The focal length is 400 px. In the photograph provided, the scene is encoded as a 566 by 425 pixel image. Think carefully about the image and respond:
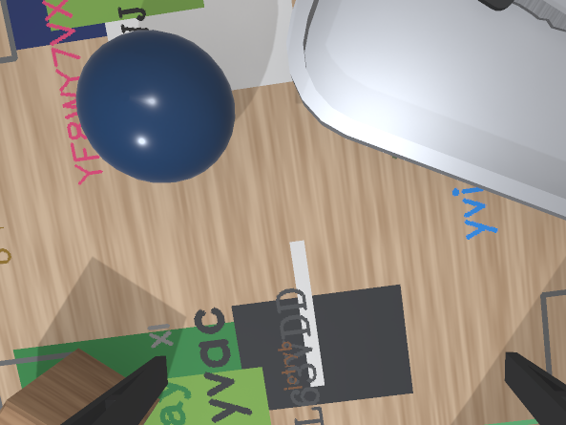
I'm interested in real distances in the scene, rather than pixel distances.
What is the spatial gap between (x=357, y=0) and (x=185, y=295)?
15.6cm

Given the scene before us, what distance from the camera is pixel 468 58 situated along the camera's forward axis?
6.73 inches

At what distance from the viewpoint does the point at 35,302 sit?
207 millimetres

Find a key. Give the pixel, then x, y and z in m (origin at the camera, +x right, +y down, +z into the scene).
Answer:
(528,4), at (0.105, -0.089, 0.164)

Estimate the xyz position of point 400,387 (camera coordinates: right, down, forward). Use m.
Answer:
(0.058, 0.086, 0.193)

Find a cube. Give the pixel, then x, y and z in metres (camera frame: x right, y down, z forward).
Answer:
[54, 400], at (-0.092, 0.077, 0.173)

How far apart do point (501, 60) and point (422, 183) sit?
0.063 metres

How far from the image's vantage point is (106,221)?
7.84 inches

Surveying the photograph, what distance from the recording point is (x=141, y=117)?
0.135 meters

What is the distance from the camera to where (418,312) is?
18.8cm

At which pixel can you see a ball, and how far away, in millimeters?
(156, 106), 135 millimeters

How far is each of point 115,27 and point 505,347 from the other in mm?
234

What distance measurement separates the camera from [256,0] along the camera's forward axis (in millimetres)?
181

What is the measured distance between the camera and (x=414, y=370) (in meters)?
0.191

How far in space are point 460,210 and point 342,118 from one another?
71 mm

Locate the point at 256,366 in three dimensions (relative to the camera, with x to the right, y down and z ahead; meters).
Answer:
(-0.013, 0.075, 0.199)

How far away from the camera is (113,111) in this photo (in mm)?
135
